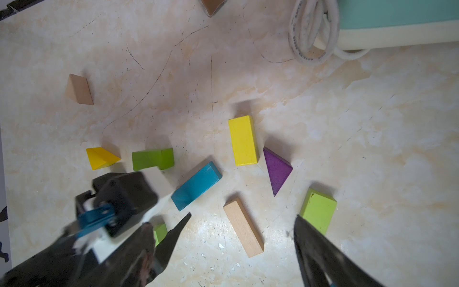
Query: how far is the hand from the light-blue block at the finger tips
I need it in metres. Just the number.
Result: 0.153
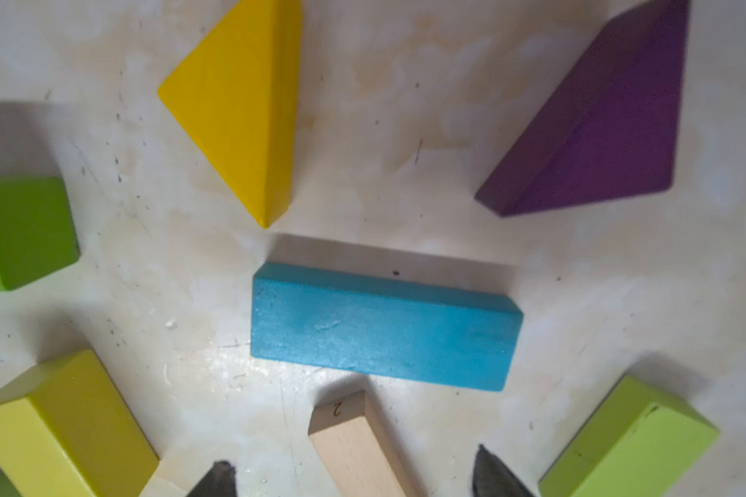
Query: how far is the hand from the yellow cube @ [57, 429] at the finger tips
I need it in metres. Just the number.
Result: 0.111
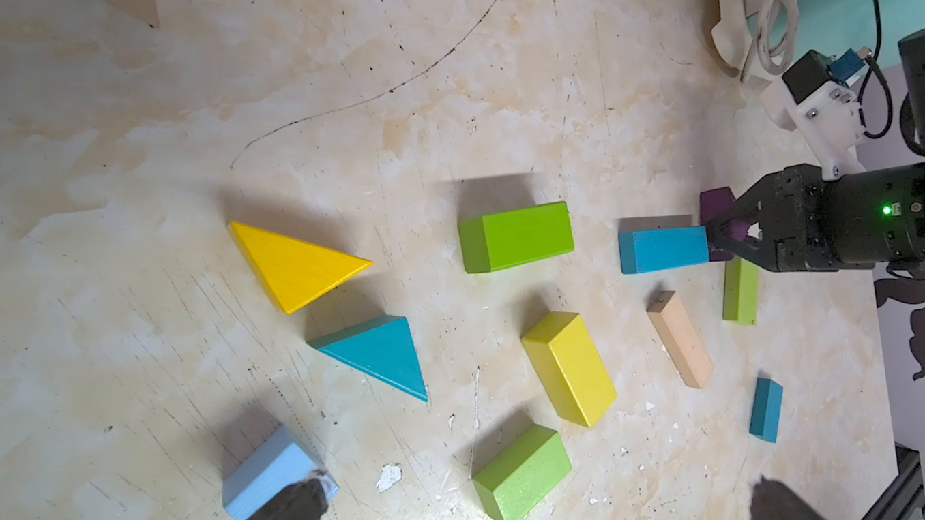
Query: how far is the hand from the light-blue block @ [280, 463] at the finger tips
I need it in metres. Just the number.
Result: 0.132
